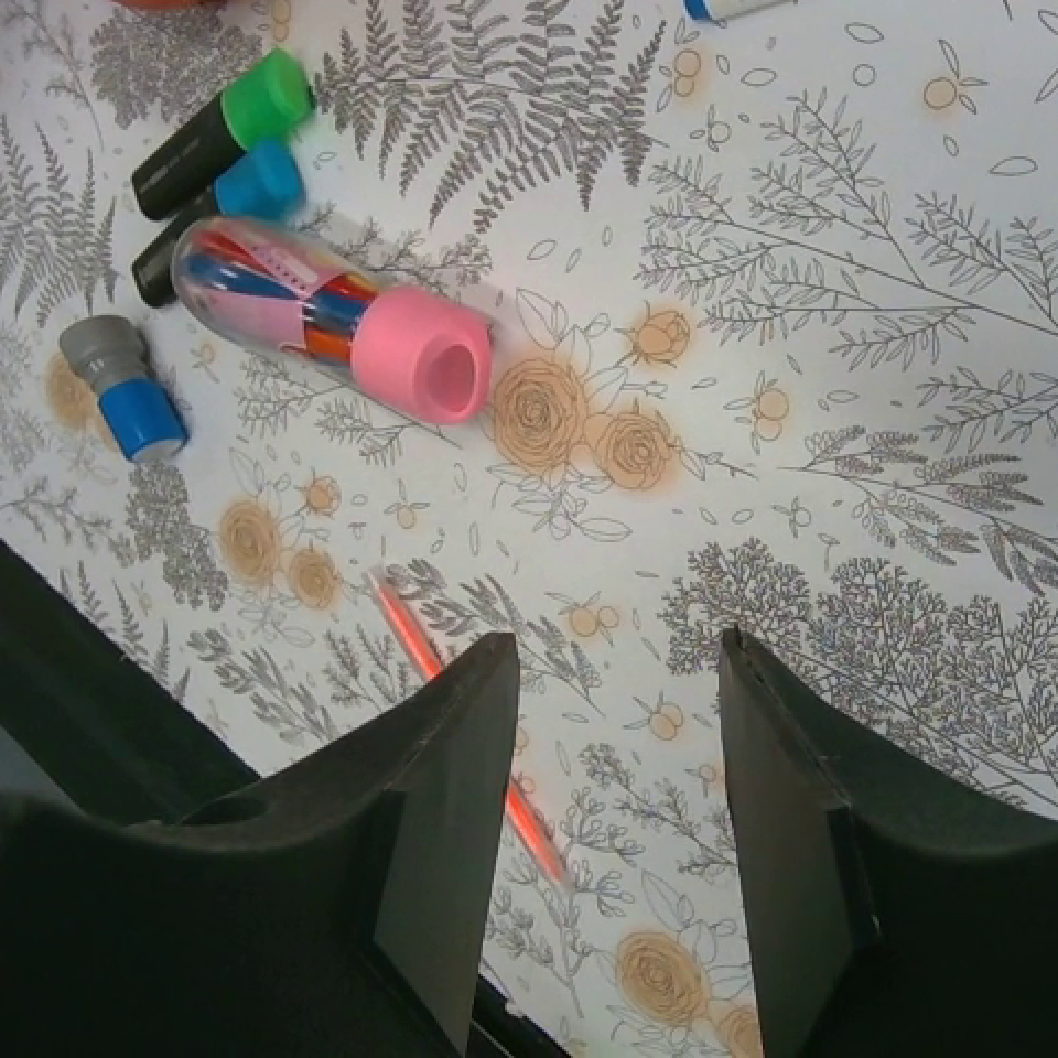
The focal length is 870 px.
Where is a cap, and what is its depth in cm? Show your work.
Pixel: (419, 358)
Opposite edges: (359, 329), (488, 381)
Size in pixels = √((488 − 359)² + (381 − 329)²) = 139 px
True size ≈ 4.6 cm
Depth = focal length × true size ÷ size in pixels = 870 × 4.6 ÷ 139 = 28.8 cm
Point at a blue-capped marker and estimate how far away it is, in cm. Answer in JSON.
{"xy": [263, 188], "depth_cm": 33.9}
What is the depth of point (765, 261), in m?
0.268
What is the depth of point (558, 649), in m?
0.329
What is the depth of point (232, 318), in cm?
32.2
